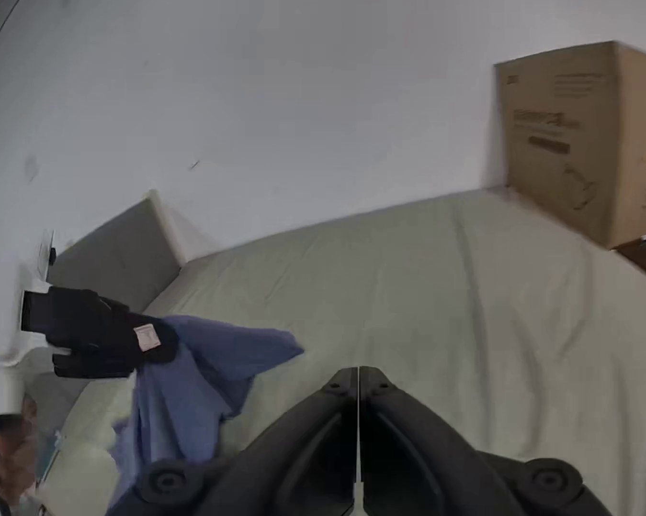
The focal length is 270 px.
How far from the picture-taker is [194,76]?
2.818 feet

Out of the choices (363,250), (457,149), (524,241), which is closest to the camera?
(524,241)

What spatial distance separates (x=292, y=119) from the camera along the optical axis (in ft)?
3.028

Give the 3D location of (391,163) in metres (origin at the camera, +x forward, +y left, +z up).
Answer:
(0.962, -0.254, 0.359)

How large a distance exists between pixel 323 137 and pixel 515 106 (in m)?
0.714

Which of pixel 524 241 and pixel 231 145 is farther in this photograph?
pixel 231 145

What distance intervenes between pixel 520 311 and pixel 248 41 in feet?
3.861

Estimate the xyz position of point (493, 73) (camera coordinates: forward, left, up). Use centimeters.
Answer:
(73.5, -61.9, 71.2)

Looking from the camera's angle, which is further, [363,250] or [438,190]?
[438,190]

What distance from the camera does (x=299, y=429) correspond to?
6.8cm

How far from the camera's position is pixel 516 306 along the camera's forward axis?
0.402 meters

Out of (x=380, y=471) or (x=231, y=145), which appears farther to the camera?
(x=231, y=145)

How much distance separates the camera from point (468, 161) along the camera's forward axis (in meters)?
0.915

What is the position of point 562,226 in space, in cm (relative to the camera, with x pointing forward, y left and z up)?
(54.8, -65.5, 9.0)

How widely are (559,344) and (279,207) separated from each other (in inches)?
39.98

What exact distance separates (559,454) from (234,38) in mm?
1372

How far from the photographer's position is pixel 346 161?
97.9cm

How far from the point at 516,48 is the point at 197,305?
4.892 feet

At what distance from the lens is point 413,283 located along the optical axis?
56.6cm

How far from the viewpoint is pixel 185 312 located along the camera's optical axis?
0.778m

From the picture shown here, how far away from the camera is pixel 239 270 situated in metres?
0.924

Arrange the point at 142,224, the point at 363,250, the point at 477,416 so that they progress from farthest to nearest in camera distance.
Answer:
the point at 142,224 > the point at 363,250 > the point at 477,416

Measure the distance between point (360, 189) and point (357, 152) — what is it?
14.4cm
